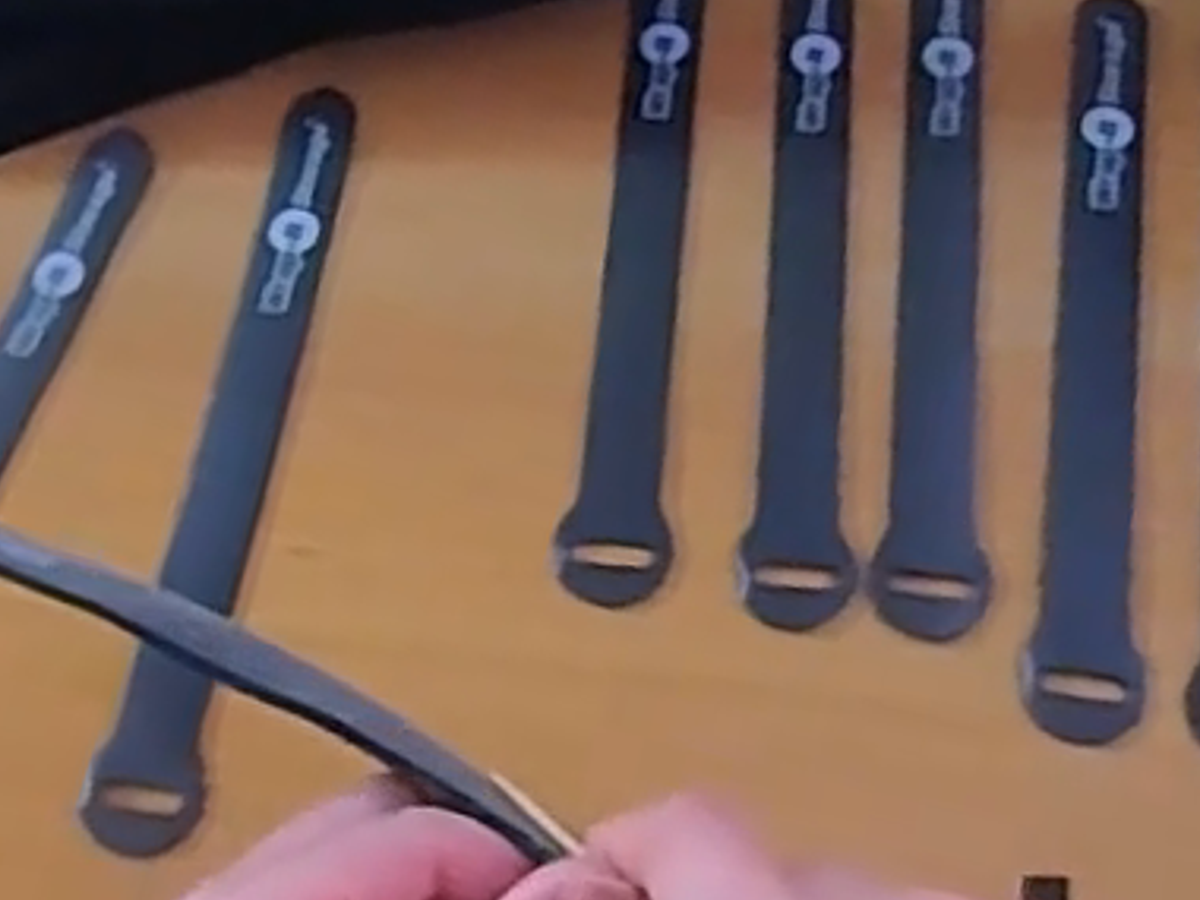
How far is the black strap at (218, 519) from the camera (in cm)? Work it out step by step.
Endpoints: (354, 103), (126, 858)
Real size: about 19.1 cm
Size in pixels = sqrt((354 - 126)^2 + (858 - 103)^2) = 789 px
Focal length: about 1770 px
Depth = focal length * real size / size in pixels = 1770 * 19.1 / 789 = 42.8 cm
